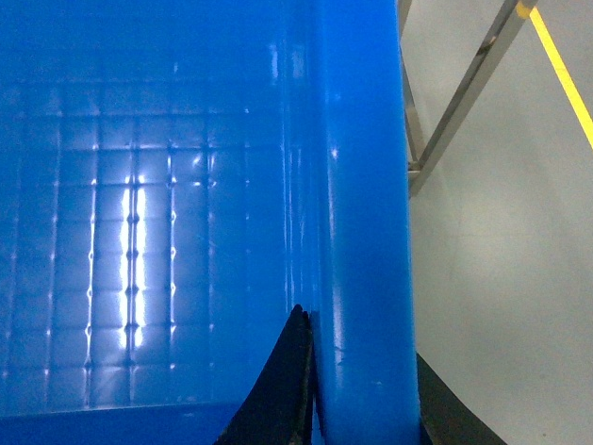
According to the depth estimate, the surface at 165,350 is 211 mm from the camera.
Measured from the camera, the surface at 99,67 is 236 mm away.
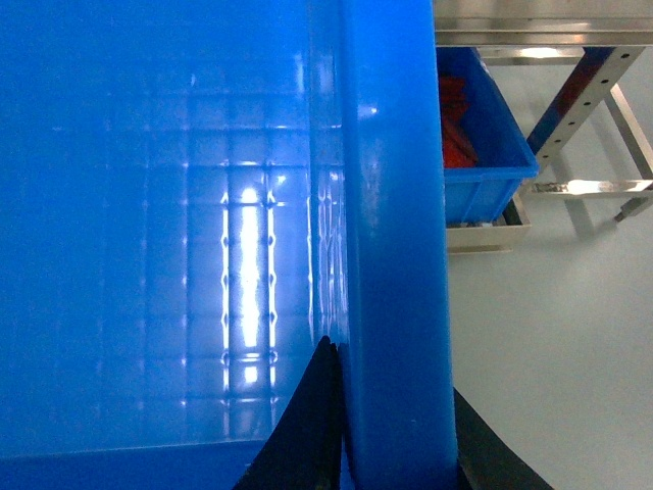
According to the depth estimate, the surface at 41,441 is 202 mm from the camera.
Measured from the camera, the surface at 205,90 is 240 mm away.
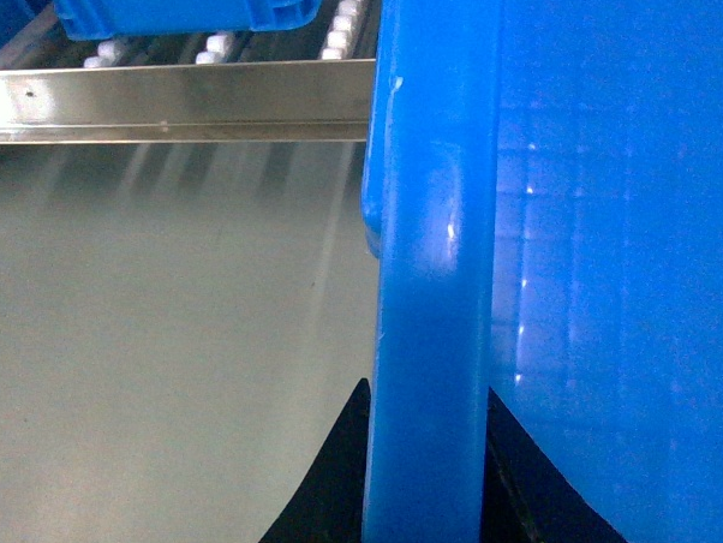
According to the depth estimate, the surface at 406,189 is 72 mm from the camera.
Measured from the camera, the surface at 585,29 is 235 mm away.
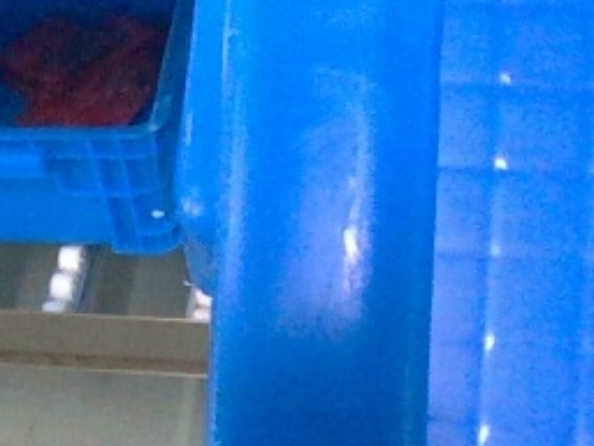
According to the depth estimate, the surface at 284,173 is 73 mm from the camera.
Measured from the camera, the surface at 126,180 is 852 mm away.
